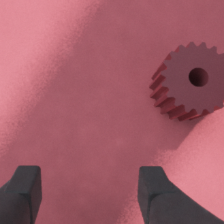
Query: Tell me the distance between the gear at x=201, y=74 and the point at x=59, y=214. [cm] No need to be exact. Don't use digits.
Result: eight centimetres
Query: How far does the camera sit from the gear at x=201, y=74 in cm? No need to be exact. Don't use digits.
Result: ten centimetres
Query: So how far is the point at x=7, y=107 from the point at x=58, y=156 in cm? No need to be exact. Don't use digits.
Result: three centimetres
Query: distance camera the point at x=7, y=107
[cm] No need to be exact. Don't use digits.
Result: eleven centimetres
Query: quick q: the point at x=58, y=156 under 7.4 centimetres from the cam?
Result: no
